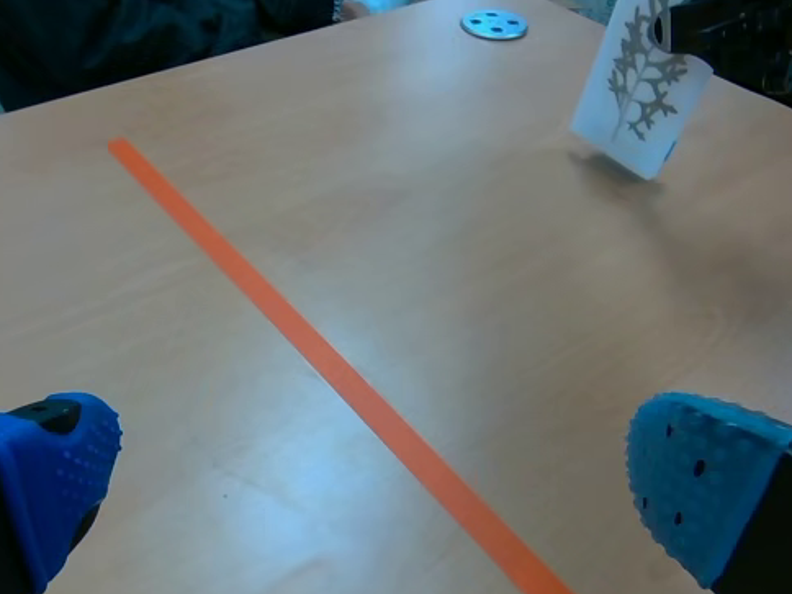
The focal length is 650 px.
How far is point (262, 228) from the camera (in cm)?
46.6
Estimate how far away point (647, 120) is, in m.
0.49
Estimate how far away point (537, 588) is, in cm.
31.2
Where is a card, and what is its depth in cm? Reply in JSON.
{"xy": [637, 77], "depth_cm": 48.7}
